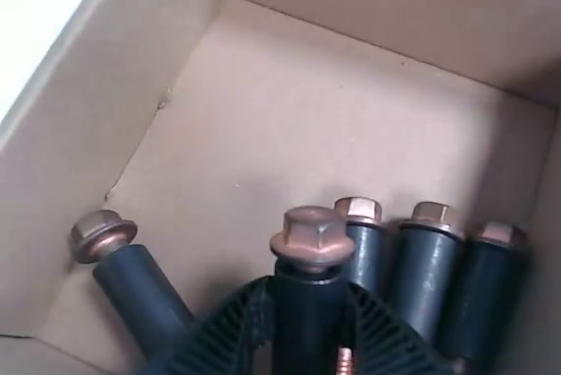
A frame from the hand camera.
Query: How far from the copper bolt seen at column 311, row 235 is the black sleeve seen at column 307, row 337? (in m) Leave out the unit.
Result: 0.029
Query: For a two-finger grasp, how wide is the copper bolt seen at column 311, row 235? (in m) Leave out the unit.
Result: 0.020
